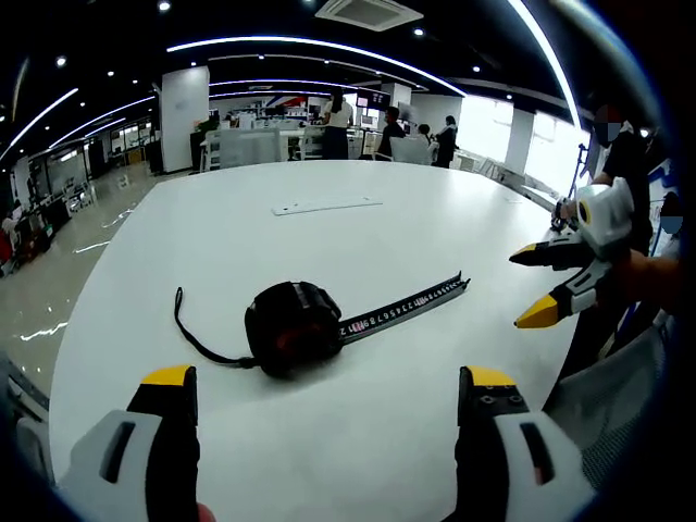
Would the tape measure at (289,324) be farther from the viewpoint than the spot at pixel (252,224)? True or false?
False.

depth of the spot at pixel (261,407)
~171 mm.

Which is closer to where the photo was taken from, the spot at pixel (343,184) or the spot at pixel (220,249)?
The spot at pixel (220,249).

